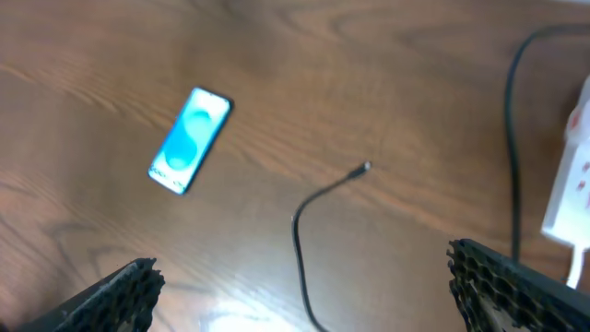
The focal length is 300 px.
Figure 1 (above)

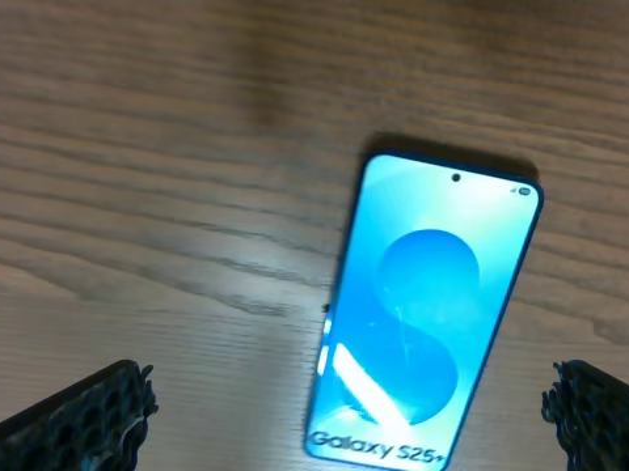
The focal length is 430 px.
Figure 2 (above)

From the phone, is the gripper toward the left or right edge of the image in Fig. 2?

Left

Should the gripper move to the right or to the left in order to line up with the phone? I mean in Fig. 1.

Left

